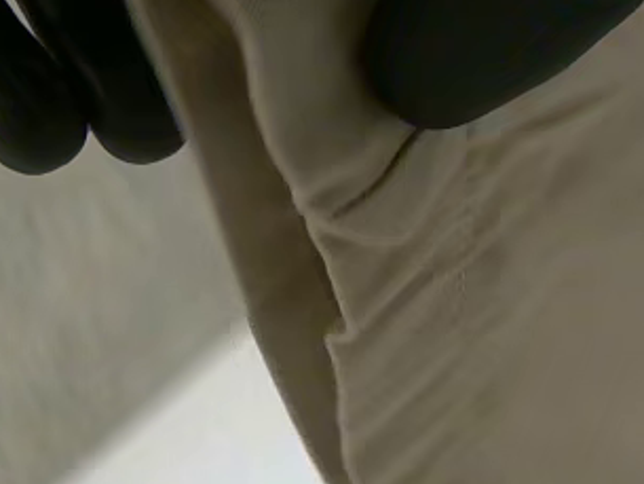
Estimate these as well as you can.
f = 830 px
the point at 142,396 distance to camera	0.74m
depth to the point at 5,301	0.67m
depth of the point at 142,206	0.71m
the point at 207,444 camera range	0.64m
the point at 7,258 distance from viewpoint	0.67m
